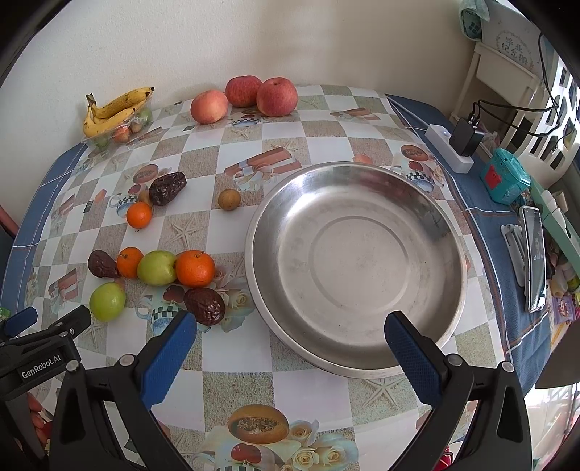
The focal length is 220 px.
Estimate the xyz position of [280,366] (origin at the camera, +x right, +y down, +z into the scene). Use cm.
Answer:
(-0.7, 10.3, 17.5)

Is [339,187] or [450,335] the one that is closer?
[450,335]

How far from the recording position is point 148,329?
0.609 ft

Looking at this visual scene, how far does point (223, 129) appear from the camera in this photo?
0.327 meters

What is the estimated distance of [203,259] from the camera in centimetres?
19.3

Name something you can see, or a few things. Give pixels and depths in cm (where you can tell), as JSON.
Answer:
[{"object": "phone", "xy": [535, 257]}, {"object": "power strip", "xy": [450, 152], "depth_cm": 29.5}, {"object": "steel dish", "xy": [357, 265], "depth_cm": 22.1}]

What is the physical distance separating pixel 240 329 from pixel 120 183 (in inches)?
12.54

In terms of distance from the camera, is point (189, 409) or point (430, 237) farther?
point (430, 237)

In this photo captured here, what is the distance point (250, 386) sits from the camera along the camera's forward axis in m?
0.166

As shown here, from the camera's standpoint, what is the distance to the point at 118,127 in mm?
309

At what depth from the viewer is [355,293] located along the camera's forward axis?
0.207 metres

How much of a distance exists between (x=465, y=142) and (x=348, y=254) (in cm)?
30.2

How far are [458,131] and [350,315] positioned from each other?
35.9 centimetres

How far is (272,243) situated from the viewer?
221 mm

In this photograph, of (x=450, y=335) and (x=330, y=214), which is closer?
(x=450, y=335)

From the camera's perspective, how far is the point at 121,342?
17.6 centimetres

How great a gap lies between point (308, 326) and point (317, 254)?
7.5cm

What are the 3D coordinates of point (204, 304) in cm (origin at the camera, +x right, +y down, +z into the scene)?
(-7.1, 4.6, 17.2)
